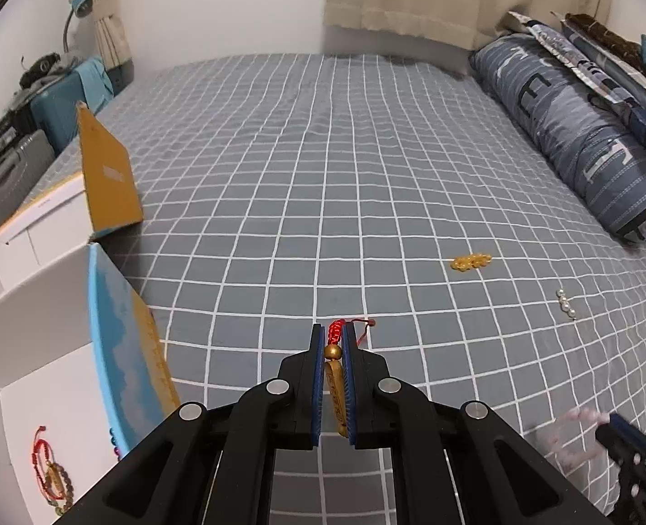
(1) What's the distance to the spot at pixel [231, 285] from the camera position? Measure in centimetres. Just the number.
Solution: 28.7
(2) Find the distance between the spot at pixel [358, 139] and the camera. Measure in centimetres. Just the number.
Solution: 52.3
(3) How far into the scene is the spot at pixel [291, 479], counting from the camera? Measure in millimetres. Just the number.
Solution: 173
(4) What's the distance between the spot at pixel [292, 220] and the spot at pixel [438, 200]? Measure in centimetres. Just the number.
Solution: 22.7
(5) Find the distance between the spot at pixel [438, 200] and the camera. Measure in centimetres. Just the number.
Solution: 40.0
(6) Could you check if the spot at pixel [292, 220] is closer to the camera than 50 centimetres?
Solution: yes
